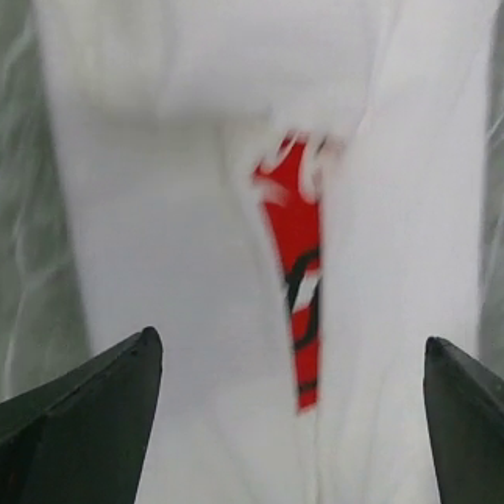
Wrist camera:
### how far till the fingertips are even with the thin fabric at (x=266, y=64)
~19.2cm

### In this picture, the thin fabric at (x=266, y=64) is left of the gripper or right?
left

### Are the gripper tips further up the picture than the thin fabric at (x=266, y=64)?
no

